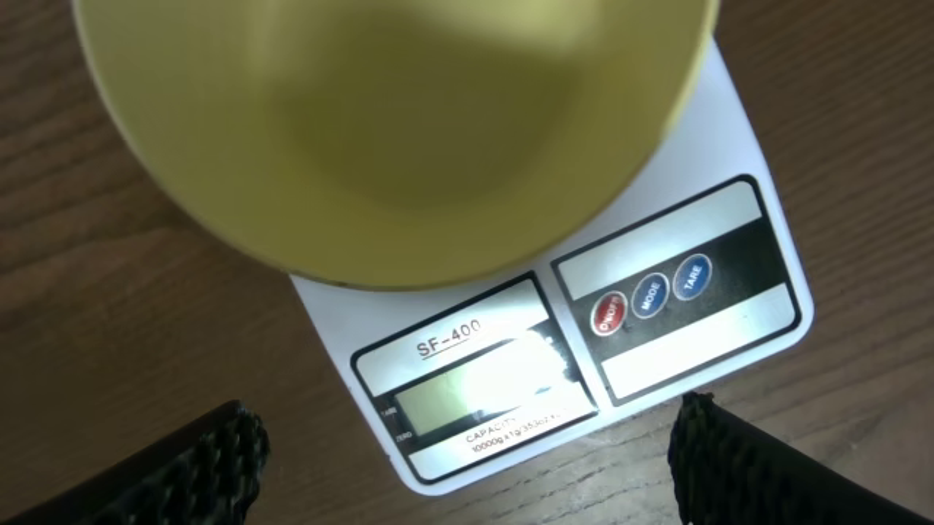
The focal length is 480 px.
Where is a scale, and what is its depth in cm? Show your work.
Location: (712, 161)
Endpoints: (362, 412), (773, 182)
Apparent span = √((773 - 362)² + (412 - 182)²) = 471 px
Actual span ≈ 15.2 cm
Depth = focal length · actual span / apparent span = 480 · 15.2 / 471 = 15.5 cm
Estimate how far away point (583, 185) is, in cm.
10.1
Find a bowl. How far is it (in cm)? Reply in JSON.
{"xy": [394, 131], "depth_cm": 13.2}
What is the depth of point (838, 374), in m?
0.17
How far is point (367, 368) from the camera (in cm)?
15.7
